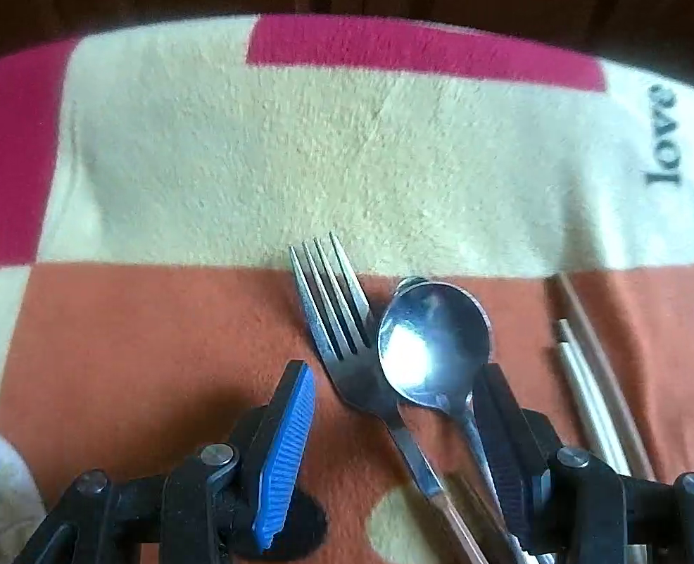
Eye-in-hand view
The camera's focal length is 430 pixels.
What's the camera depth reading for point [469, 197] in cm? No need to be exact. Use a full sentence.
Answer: The z-distance from the camera to point [469, 197] is 16 cm.
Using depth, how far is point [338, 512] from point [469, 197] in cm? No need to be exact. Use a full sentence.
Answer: The 3D distance between point [338, 512] and point [469, 197] comes to 13 cm.
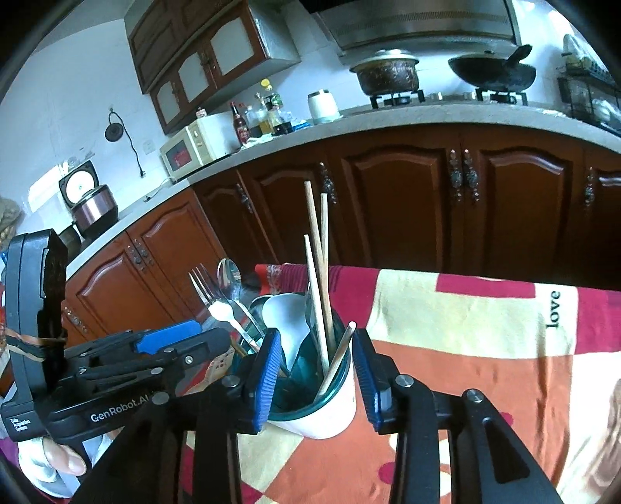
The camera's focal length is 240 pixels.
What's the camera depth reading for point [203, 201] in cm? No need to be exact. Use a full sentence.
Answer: The z-distance from the camera to point [203, 201] is 111 cm.
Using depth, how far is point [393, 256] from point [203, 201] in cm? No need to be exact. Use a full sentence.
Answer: The 3D distance between point [393, 256] and point [203, 201] comes to 96 cm.
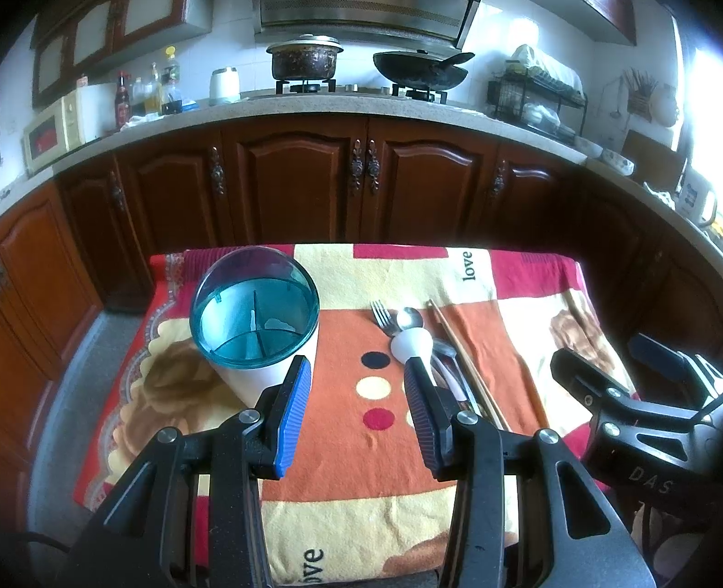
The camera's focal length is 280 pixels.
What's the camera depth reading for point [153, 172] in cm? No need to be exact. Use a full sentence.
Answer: The z-distance from the camera to point [153, 172] is 63 cm.
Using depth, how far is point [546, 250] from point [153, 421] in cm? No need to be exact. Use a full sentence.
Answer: The 3D distance between point [546, 250] and point [153, 421] comes to 126 cm.
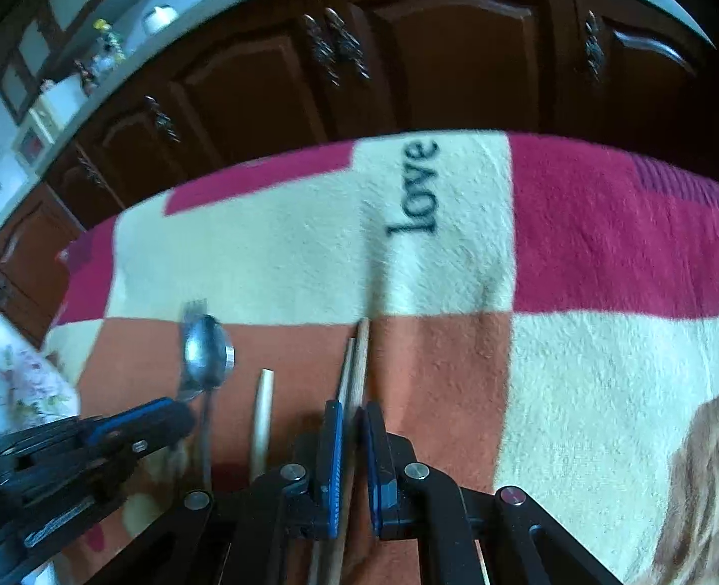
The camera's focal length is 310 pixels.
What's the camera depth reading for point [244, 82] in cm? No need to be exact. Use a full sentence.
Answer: The z-distance from the camera to point [244, 82] is 46 cm.
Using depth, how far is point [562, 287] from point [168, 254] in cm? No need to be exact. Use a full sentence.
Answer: The 3D distance between point [562, 287] and point [168, 254] comes to 25 cm.
